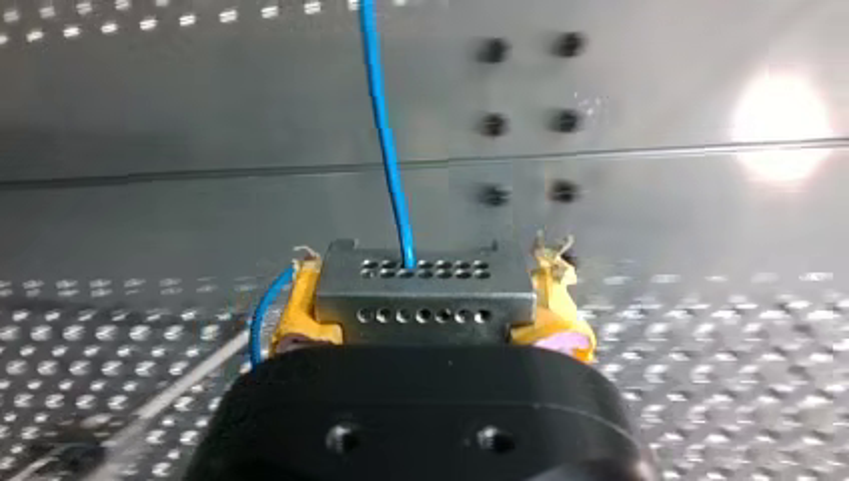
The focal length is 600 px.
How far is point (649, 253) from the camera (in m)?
0.28
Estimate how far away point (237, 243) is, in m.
0.32
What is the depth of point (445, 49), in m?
0.28
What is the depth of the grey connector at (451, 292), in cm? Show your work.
Real size: about 4.3 cm
Endpoints: (317, 292), (533, 292)
Size in pixels = 533 - 317 = 216 px
Depth = focal length * real size / size in pixels = 600 * 4.3 / 216 = 11.9 cm
